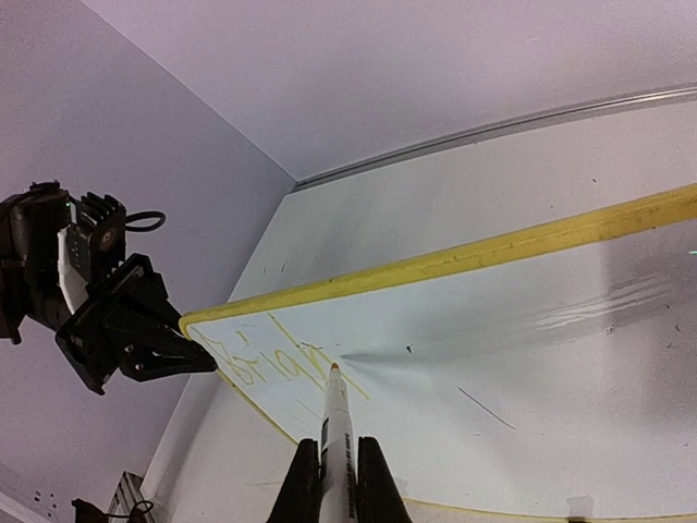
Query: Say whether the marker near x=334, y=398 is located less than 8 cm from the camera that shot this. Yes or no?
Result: no
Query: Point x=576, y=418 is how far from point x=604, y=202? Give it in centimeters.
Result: 26.4
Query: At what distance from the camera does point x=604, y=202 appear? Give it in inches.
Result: 11.4
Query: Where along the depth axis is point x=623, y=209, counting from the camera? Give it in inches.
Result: 2.6
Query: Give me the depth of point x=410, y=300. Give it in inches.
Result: 4.5
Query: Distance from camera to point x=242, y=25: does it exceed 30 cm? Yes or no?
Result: yes
